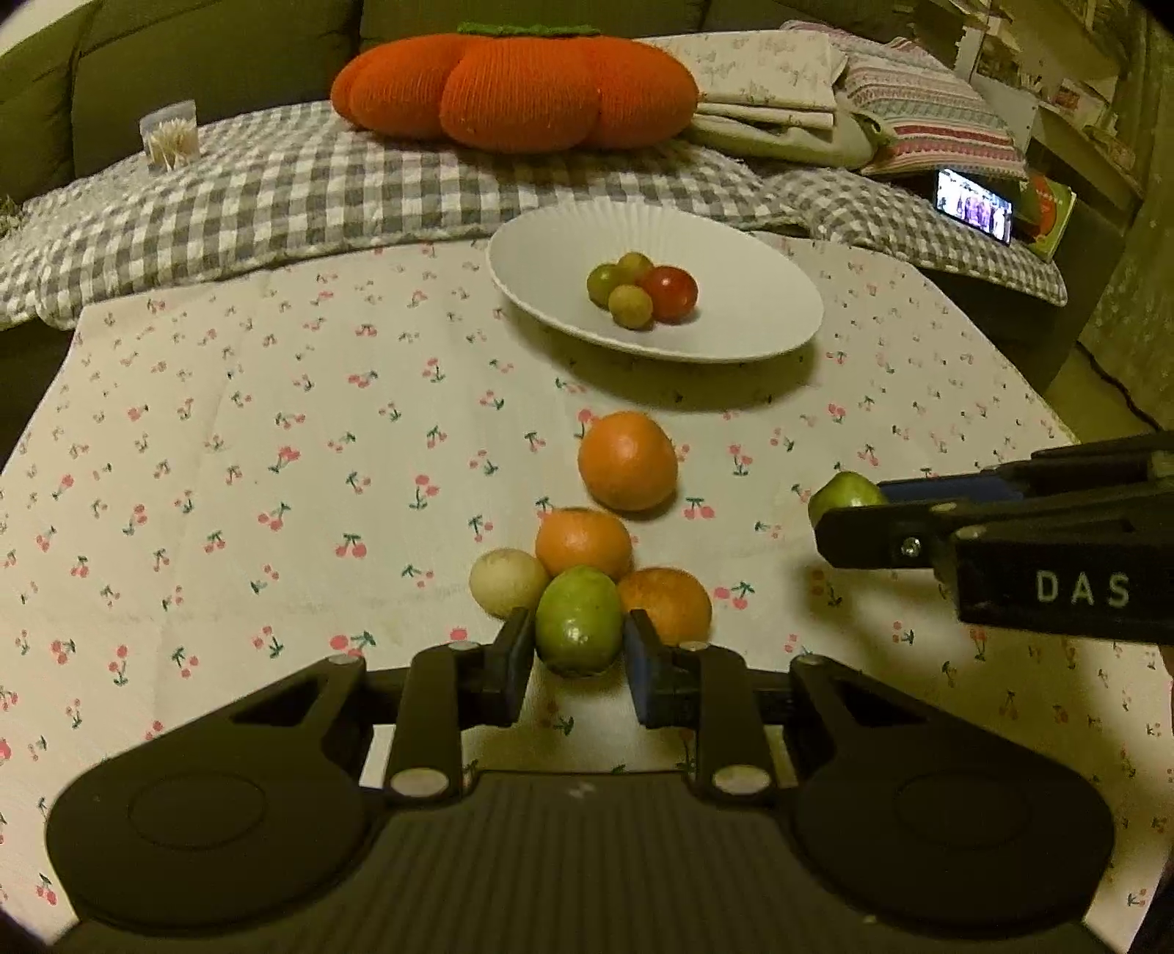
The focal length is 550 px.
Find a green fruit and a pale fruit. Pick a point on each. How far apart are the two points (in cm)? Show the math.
Green fruit: pixel (579, 621), depth ≈ 14.7 cm
Pale fruit: pixel (507, 581), depth ≈ 18.5 cm
Difference across the image ≈ 2.5 cm
Depth difference = 18.5 − 14.7 = 3.8 cm
Straight-line distance = √(difference across the image² + depth difference²) = √(2.5² + 3.8²) = 4.5 cm
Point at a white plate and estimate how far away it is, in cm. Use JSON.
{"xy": [763, 315], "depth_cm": 32.5}
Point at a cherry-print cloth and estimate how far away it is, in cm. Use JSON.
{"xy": [293, 478], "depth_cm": 23.2}
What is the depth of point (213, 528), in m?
0.208
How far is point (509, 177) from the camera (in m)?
0.394
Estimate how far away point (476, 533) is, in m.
0.221
